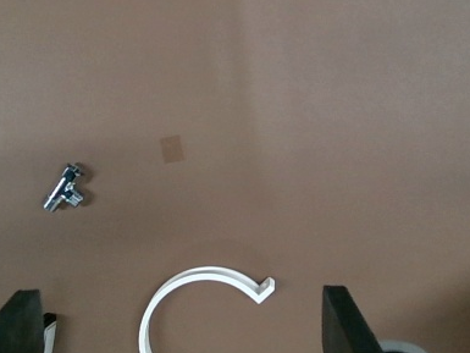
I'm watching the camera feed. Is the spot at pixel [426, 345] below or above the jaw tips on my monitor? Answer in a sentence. The spot at pixel [426, 345] appears below the jaw tips in the image.
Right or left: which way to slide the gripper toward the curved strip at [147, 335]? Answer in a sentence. With respect to the fingers, the curved strip at [147, 335] is located on the left.
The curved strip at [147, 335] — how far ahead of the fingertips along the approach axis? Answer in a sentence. Moving straight along its axis, the tool tip reaches the level of the curved strip at [147, 335] after 36.4 cm.
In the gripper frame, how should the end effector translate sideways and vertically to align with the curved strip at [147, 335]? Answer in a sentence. To line the gripper up with the curved strip at [147, 335] in its own frame, it should move 6.9 cm left and 22.3 cm down.
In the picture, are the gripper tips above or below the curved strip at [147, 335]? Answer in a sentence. In the picture, the gripper tips are above the curved strip at [147, 335].
